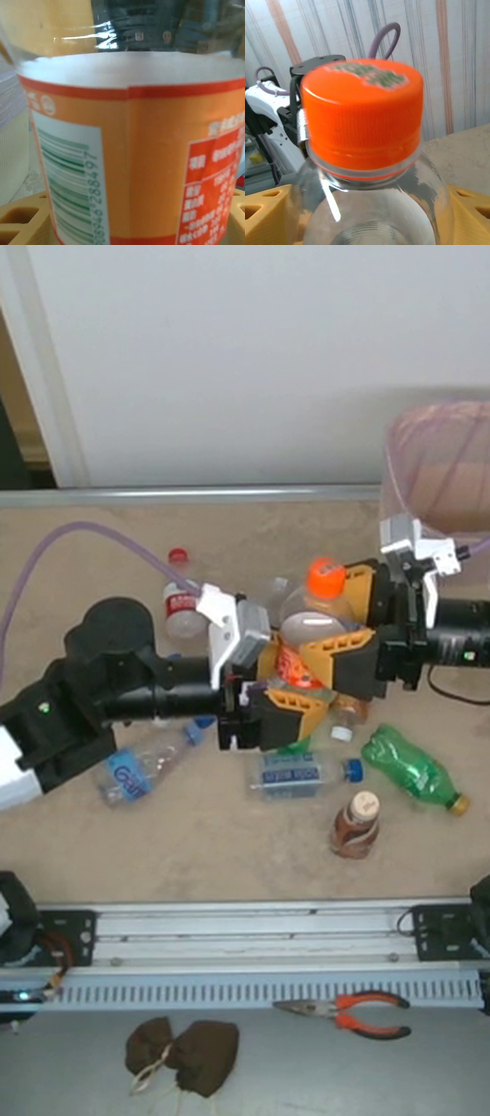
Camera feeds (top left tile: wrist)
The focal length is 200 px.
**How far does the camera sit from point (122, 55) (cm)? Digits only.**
4.7

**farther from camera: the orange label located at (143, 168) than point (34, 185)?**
nope

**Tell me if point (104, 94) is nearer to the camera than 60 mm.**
yep

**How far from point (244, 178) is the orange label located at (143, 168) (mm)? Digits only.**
772

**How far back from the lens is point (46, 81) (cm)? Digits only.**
4.9

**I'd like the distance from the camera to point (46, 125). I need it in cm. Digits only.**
5.2

